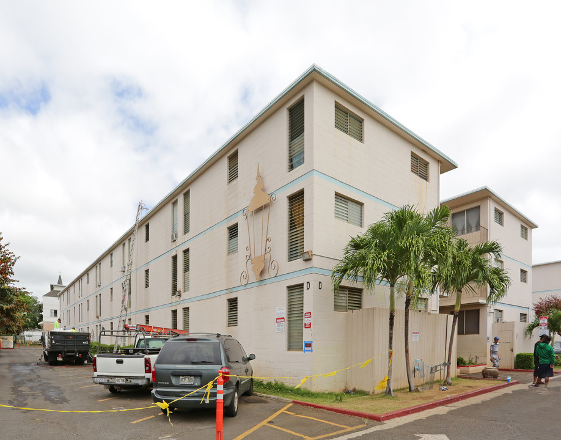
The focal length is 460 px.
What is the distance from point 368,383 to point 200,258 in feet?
33.7

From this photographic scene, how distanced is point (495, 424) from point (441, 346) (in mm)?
7116

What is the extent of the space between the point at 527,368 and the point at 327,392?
1487cm

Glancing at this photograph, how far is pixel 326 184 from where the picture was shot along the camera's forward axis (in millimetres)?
13906

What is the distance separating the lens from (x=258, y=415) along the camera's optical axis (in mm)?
10000

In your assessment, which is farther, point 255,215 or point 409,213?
point 255,215

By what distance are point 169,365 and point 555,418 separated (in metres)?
8.38

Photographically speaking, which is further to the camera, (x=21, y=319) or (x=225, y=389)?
(x=21, y=319)

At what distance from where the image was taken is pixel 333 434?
8.48 metres

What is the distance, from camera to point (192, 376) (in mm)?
9258

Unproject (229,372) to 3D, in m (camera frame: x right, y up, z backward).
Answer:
(-1.03, -3.08, -9.28)

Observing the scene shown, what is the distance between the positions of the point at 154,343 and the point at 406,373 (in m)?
7.98

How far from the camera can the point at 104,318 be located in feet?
128

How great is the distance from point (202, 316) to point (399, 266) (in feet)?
34.8

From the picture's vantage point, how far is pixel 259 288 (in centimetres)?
1553

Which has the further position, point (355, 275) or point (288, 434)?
point (355, 275)

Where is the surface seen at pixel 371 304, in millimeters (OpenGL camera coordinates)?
(2962, -2742, -14984)

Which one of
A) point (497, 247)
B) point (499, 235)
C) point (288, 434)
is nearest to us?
point (288, 434)

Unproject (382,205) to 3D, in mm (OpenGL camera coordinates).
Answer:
(3587, 528, -16188)

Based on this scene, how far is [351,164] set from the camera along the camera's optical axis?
1503 cm

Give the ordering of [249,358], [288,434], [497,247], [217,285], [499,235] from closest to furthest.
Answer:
[288,434] < [249,358] < [497,247] < [217,285] < [499,235]

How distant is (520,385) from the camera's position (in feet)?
52.4

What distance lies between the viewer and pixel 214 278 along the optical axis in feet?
62.6
